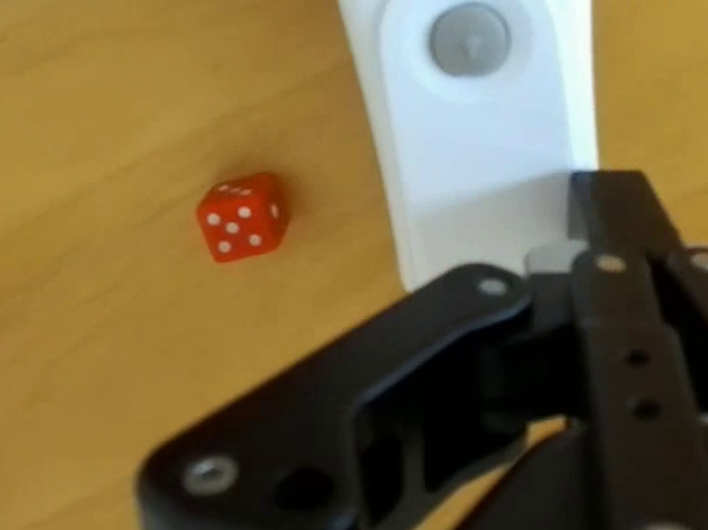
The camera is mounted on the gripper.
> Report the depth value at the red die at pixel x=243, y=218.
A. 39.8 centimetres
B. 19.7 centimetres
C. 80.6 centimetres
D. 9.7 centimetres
B. 19.7 centimetres
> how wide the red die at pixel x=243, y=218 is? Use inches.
0.8 inches
